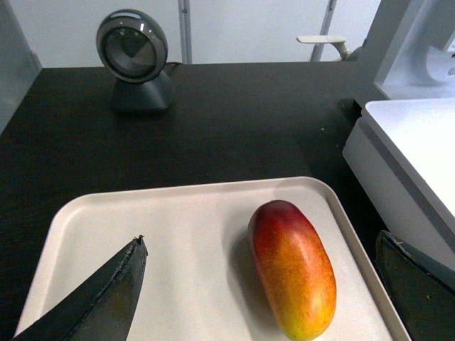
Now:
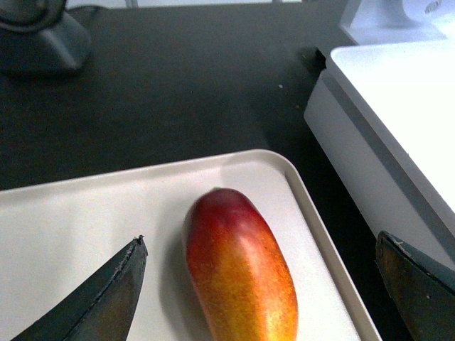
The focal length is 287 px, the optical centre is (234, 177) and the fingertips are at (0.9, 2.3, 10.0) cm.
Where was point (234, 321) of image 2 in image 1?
[290, 288]
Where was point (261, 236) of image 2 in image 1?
[310, 233]
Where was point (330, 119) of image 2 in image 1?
[364, 156]
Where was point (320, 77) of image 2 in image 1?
[357, 123]
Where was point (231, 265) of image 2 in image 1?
[288, 249]
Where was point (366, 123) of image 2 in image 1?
[395, 160]
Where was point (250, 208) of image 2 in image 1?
[301, 214]
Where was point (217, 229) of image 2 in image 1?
[278, 224]
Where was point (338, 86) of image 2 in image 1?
[372, 131]
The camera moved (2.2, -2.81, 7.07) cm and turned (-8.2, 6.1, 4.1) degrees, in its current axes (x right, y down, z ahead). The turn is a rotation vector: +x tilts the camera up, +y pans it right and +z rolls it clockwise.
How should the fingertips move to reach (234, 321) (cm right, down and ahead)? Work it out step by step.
Match in image 1: (290, 288)
Lens distortion: small
Corrected for the turn = (290, 288) rotated by (8.2, -6.1, -4.1) degrees = (263, 239)
Shift in y = 239 - 321 = -82 px
Pixels from centre = 239 - 177 = 62 px
Depth = (focal length * move down - pixels from centre * move ahead) / shift = (287 * (-2.81) - 62 * 7.07) / (-82) = (-806.47 - 438.34) / (-82) = -1244.81 / (-82) = 15.2 cm
Right of the camera = (x - centre x) * depth / focal length = (234 - 234) * 15.2 / 287 = 0.0 cm
Down from the camera = (y - centre y) * depth / focal length = (321 - 177) * 15.2 / 287 = 7.6 cm
From the fingertips = (right, down, depth) - fingertips = (0.0, 7.6, 15.2) - (0.9, 2.3, 10.0) = (-0.9, 5.3, 5.2) cm
If I closed now, would that point be between the fingertips? no
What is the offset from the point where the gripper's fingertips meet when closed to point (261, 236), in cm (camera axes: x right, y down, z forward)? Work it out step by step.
Match in image 1: (310, 233)
Lens distortion: small
Corrected for the turn = (310, 233) rotated by (8.2, -6.1, -4.1) degrees = (279, 186)
Shift in y = 186 - 236 = -50 px
Pixels from centre = 186 - 177 = 9 px
Depth = (focal length * move down - pixels from centre * move ahead) / shift = (287 * (-2.81) - 9 * 7.07) / (-50) = (-806.47 - 63.63) / (-50) = -870.1 / (-50) = 17.4 cm
Right of the camera = (x - centre x) * depth / focal length = (261 - 234) * 17.4 / 287 = 1.6 cm
Down from the camera = (y - centre y) * depth / focal length = (236 - 177) * 17.4 / 287 = 3.6 cm
From the fingertips = (right, down, depth) - fingertips = (1.6, 3.6, 17.4) - (0.9, 2.3, 10.0) = (0.7, 1.3, 7.4) cm
If I closed now, would that point be between the fingertips? no
